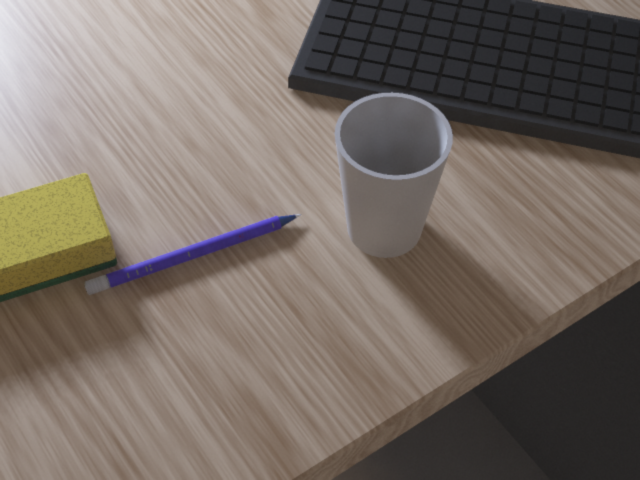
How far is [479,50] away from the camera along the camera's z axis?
0.74m

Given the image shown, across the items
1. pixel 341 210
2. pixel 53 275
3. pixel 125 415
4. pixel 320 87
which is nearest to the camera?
pixel 125 415

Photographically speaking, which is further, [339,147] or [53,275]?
[53,275]

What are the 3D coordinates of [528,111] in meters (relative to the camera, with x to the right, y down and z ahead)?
(0.142, -0.088, 0.703)

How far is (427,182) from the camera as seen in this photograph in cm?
58.4

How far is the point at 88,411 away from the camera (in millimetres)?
579

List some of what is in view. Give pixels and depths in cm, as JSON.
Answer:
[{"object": "cup", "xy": [390, 149], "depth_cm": 63.9}]

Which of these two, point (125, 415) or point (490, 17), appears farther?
point (490, 17)

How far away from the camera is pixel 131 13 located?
78.2cm

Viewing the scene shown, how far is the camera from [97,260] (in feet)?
2.06

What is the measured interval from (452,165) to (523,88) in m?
0.08

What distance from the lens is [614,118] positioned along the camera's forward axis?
69.8cm

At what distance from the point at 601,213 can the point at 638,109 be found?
0.09 meters

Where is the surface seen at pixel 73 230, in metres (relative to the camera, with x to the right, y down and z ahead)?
(-0.148, -0.006, 0.619)

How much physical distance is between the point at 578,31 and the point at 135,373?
40.4 centimetres

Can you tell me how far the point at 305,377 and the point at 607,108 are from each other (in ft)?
0.95

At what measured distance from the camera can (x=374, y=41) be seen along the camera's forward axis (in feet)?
2.43

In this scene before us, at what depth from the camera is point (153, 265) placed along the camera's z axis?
2.069 feet
